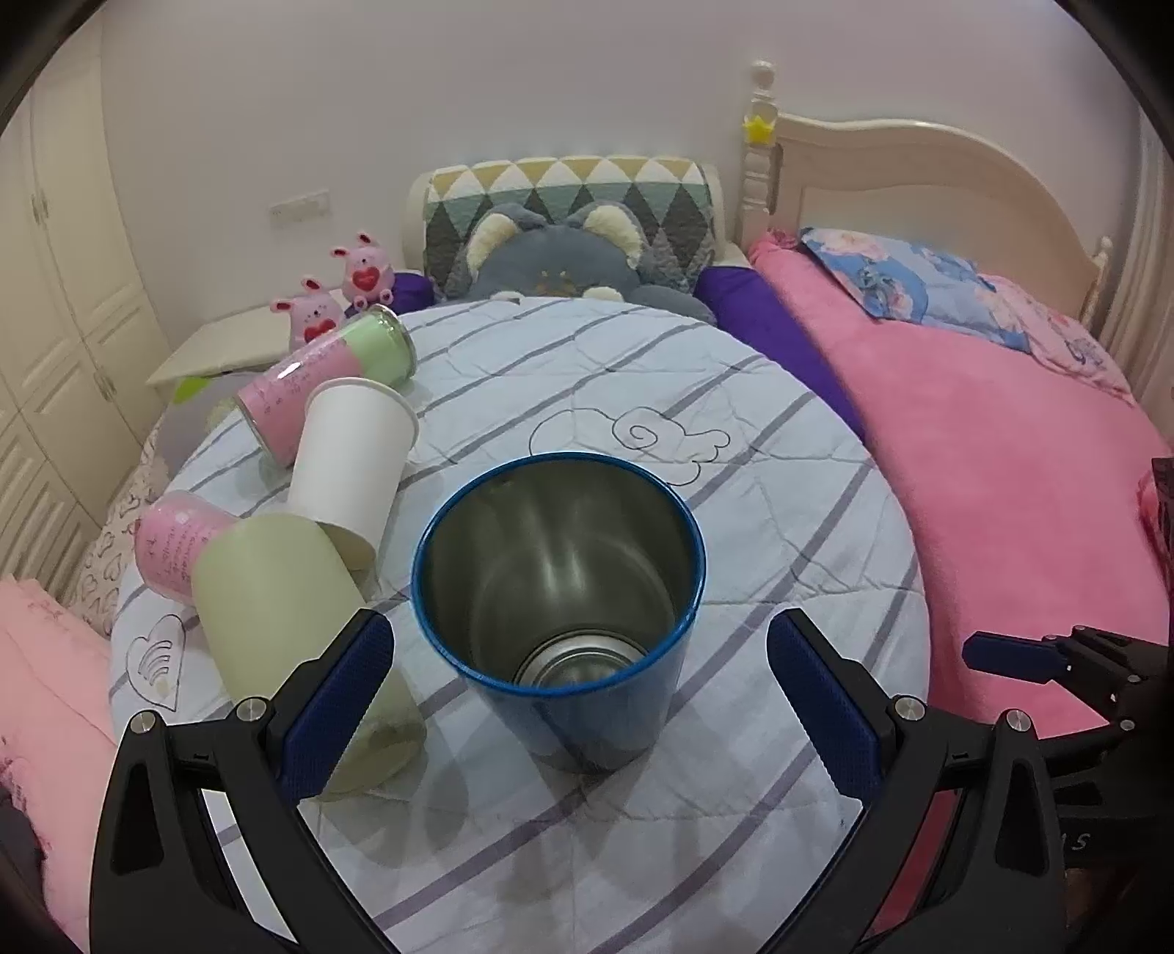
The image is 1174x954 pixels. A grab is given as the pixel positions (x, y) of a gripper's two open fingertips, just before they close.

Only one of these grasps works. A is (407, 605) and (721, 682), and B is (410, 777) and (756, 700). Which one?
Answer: A

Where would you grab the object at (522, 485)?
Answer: [[430, 662], [704, 619]]

